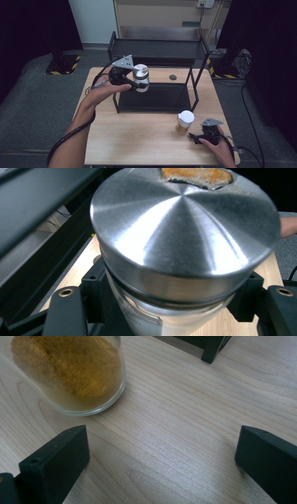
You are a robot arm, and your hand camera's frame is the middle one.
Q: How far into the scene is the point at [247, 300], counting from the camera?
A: Approximately 7.5 cm.
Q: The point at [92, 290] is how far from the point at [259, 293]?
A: Approximately 8.2 cm.
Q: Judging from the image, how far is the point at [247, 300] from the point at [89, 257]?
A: Approximately 50.2 cm.
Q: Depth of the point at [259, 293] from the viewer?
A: Approximately 7.4 cm.
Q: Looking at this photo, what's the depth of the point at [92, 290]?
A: Approximately 7.4 cm.
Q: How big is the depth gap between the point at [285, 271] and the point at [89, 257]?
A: Approximately 55.2 cm.
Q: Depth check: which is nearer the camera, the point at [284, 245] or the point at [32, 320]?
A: The point at [32, 320].
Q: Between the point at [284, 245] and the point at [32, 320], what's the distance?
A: Approximately 161.2 cm.
